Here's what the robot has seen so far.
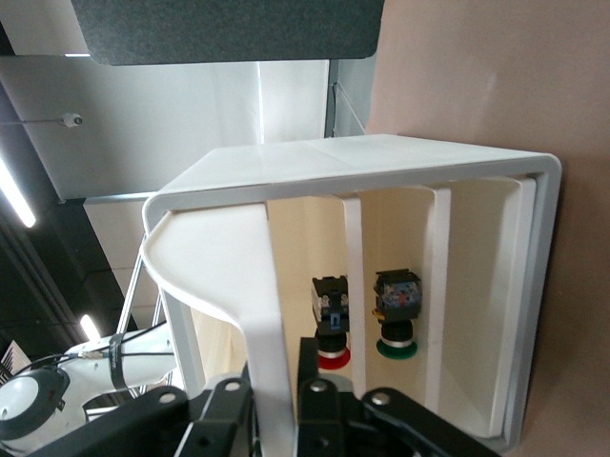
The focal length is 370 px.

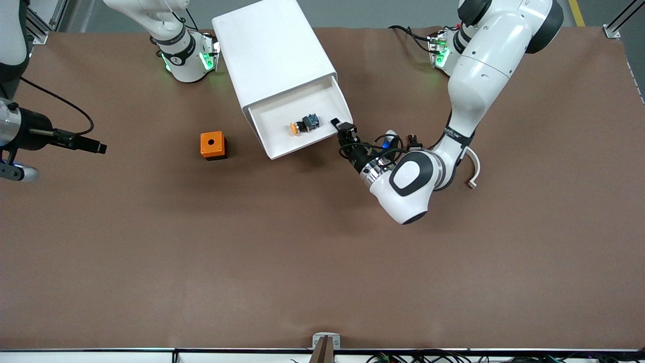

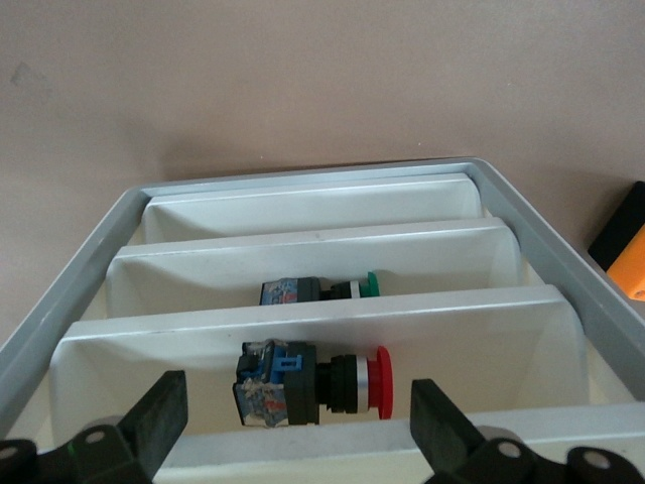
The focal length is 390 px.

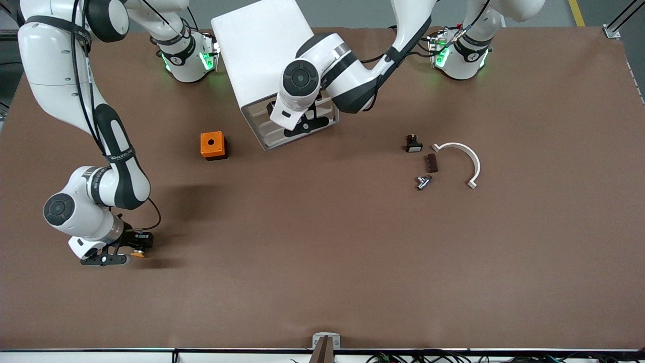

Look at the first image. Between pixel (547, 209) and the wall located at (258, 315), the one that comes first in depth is the wall located at (258, 315).
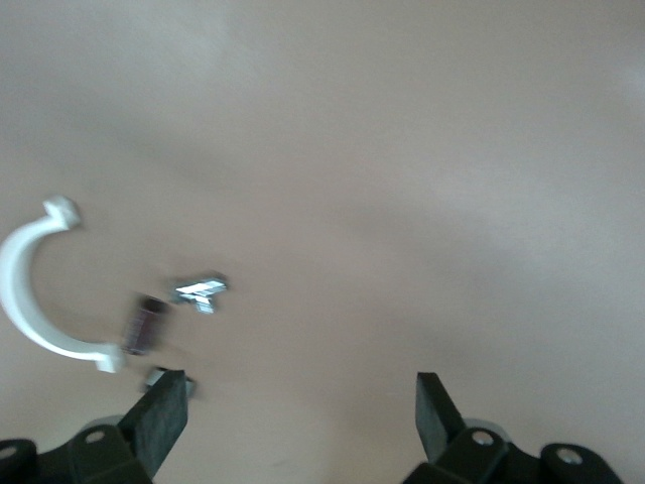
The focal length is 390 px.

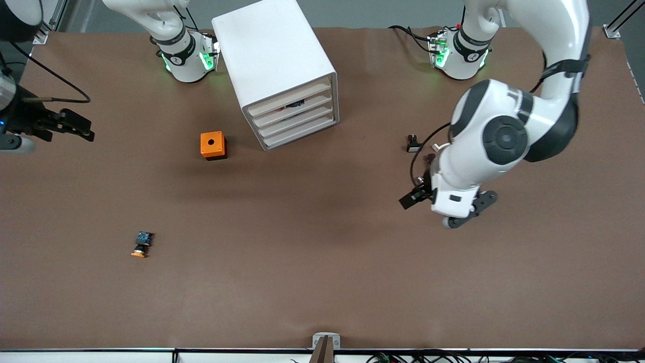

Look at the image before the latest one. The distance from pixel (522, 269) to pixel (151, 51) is 0.449 m.
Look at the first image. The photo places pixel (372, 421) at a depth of 0.107 m.
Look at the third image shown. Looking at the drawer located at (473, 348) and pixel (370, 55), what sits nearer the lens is the drawer located at (473, 348).
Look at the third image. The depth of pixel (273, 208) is 0.304 m.
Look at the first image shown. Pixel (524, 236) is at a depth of 0.282 m.
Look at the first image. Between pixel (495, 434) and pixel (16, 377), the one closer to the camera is pixel (495, 434).
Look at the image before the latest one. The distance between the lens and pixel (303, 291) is 0.443 m.
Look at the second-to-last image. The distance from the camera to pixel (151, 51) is 0.375 m.
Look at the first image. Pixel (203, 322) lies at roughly 0.289 m from the camera.
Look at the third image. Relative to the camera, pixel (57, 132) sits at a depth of 0.300 m.
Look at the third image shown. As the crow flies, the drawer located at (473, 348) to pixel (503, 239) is 0.078 m.
